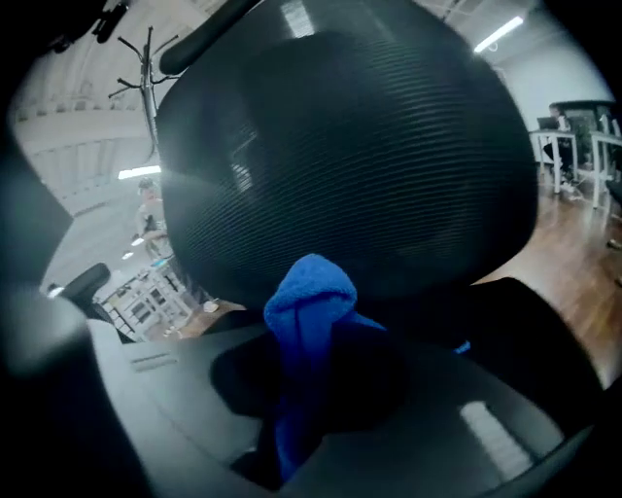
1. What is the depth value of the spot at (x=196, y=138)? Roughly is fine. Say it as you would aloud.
One hundred five millimetres
